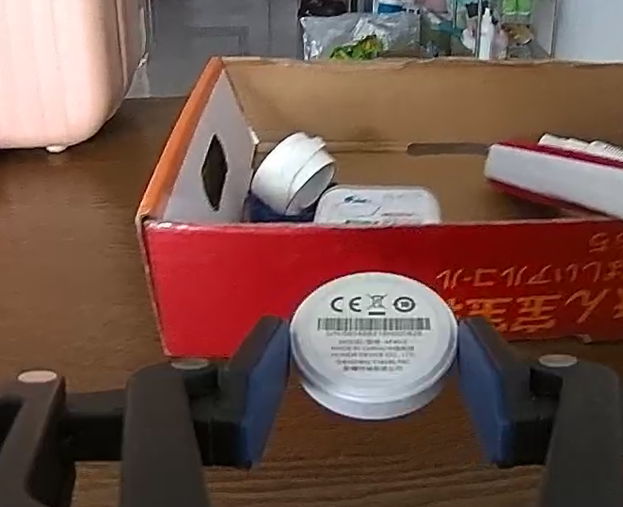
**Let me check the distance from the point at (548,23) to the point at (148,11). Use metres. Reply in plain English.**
In the real scene, the point at (548,23) and the point at (148,11) are separated by 2.97 metres, point to point.

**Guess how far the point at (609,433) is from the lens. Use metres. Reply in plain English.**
Judging by eye, the point at (609,433) is 0.08 metres from the camera.

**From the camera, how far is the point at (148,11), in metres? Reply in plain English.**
The camera sees the point at (148,11) at a depth of 4.17 metres.

